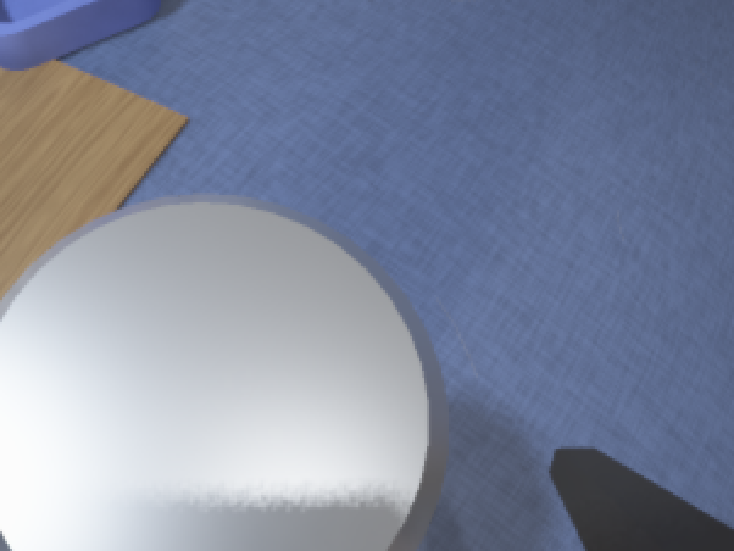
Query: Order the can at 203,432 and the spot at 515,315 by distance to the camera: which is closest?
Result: can at 203,432
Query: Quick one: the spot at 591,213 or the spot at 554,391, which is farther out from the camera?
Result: spot at 591,213
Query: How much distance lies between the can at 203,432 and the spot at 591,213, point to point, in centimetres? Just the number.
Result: 21.7
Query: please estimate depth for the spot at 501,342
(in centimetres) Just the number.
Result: 22.1
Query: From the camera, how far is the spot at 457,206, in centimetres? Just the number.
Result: 24.2
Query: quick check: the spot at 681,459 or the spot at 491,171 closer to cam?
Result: spot at 681,459
